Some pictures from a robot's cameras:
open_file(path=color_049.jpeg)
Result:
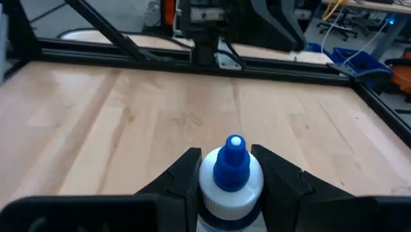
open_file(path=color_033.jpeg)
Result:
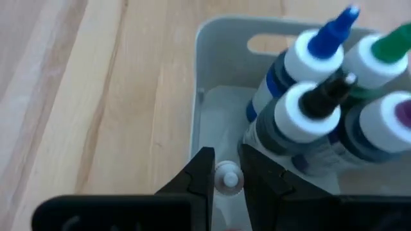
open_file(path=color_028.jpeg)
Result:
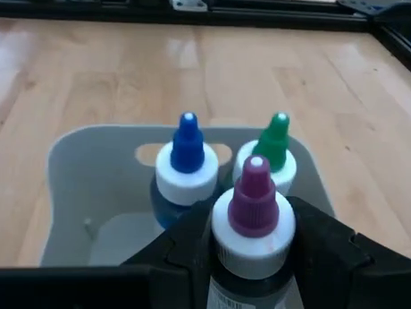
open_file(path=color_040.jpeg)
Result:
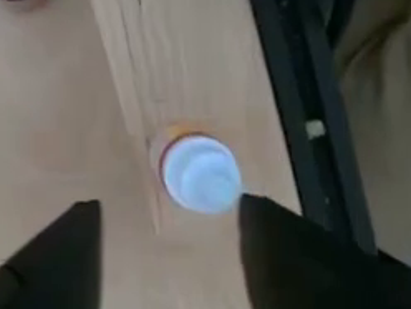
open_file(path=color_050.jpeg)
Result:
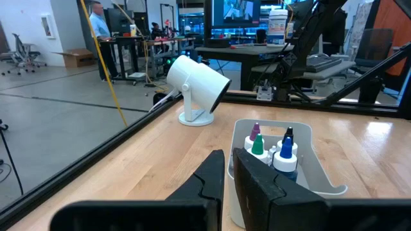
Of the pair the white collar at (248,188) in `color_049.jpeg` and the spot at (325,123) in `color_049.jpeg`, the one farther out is the spot at (325,123) in `color_049.jpeg`.
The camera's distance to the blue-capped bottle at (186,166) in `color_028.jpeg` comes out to 11.5 cm.
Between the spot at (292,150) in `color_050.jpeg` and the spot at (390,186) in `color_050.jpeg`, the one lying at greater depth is the spot at (390,186) in `color_050.jpeg`.
